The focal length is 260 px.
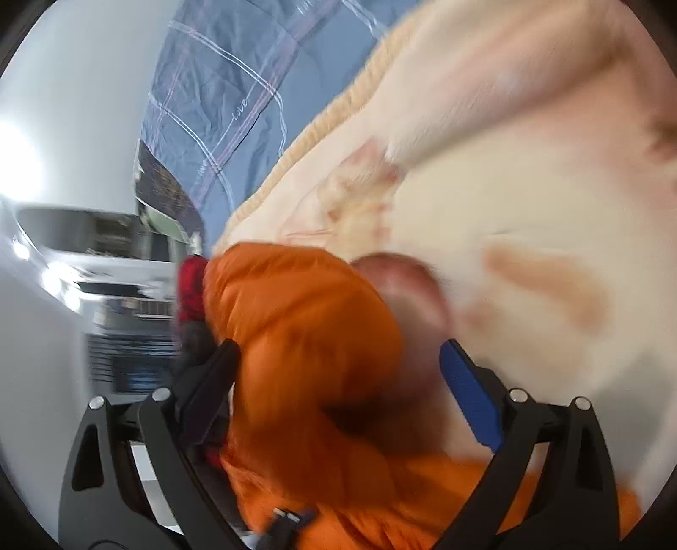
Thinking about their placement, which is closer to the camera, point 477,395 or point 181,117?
point 477,395

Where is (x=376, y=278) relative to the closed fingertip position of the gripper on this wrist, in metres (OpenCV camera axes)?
(0.025, -0.031, 0.061)

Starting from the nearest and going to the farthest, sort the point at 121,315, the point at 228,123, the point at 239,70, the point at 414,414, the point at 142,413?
the point at 142,413 → the point at 414,414 → the point at 239,70 → the point at 228,123 → the point at 121,315

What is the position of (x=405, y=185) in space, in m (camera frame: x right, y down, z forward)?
(0.053, -0.068, 0.199)

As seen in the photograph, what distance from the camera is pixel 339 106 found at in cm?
30.5

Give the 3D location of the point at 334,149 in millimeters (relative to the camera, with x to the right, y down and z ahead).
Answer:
(-6, -134, 272)

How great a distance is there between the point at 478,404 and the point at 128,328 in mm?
4736

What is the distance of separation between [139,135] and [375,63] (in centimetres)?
106.1

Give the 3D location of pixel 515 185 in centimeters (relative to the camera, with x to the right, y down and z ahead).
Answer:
(10.4, -5.0, 12.4)

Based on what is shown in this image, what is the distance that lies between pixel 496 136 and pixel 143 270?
11.303 ft

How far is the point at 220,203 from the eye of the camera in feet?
2.357

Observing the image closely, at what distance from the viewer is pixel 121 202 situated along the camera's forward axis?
1226mm

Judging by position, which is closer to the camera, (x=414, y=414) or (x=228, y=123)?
(x=414, y=414)

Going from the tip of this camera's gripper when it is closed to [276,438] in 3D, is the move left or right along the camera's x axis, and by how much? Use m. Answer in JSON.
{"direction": "left", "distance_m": 0.028}

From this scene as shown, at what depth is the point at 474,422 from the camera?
0.073m

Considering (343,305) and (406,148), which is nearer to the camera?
(343,305)

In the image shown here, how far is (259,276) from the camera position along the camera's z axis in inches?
4.73

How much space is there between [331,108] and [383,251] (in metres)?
0.253

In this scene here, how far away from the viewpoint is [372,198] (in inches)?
9.07

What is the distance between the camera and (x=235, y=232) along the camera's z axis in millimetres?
556

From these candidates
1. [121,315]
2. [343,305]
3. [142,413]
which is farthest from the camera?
[121,315]

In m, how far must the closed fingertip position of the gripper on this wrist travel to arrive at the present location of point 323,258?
0.043

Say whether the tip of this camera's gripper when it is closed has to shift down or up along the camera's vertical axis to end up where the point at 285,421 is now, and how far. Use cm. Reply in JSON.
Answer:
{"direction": "down", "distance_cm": 2.7}

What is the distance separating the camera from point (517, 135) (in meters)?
0.127

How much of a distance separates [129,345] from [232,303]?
16.089ft

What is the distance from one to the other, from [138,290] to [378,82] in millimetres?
3933

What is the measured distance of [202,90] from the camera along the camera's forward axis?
548 millimetres
